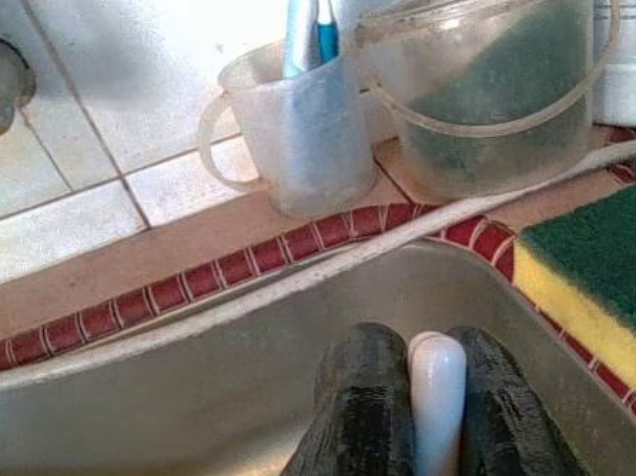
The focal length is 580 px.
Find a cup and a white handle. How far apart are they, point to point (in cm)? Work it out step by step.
Cup: pixel (303, 123), depth ≈ 28.4 cm
White handle: pixel (214, 110), depth ≈ 30.0 cm
Difference in the image plane ≈ 5.0 cm
Depth difference = 30.0 - 28.4 = 1.6 cm
Straight-line distance = sqrt(difference in the image plane^2 + depth difference^2) = sqrt(5.0^2 + 1.6^2) = 5.2 cm
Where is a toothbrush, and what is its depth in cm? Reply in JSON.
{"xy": [435, 355], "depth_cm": 7.6}
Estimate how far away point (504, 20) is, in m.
0.243
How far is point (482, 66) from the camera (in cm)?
25.0
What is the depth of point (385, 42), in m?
0.254
